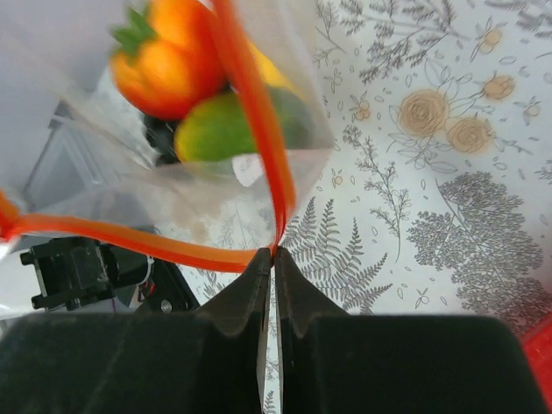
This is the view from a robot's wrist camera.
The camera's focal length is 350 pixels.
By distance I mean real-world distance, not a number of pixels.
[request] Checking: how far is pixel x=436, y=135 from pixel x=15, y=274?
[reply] Straight line: 16.5 in.
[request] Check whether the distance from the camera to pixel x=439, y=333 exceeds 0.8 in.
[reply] Yep
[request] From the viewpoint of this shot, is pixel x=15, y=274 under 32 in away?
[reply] Yep
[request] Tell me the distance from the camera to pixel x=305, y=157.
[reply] Roughly 13.2 in from the viewpoint.
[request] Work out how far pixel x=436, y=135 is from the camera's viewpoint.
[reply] About 11.2 in from the camera.
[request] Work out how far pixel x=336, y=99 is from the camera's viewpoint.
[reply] That's 12.9 in.
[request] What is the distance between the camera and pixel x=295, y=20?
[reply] Roughly 13.5 in from the viewpoint.
